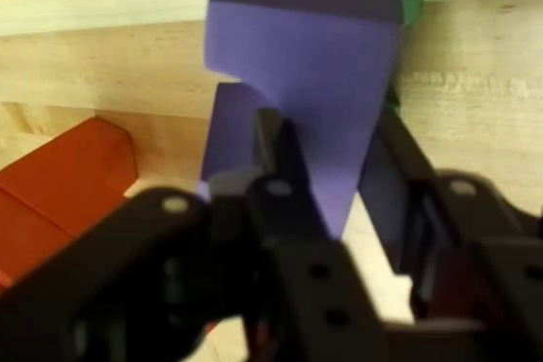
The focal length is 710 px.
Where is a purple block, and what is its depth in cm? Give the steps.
Pixel: (304, 7)
Edges: (206, 53), (386, 84)
Size in the image = √((386 - 206)² + (84 - 53)²) = 183 px
True size ≈ 4.0 cm
Depth = focal length × true size / size in the image = 710 × 4.0 / 183 = 15.5 cm
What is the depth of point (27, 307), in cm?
9.3
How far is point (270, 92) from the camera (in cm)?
15.9
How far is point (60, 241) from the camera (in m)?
0.34
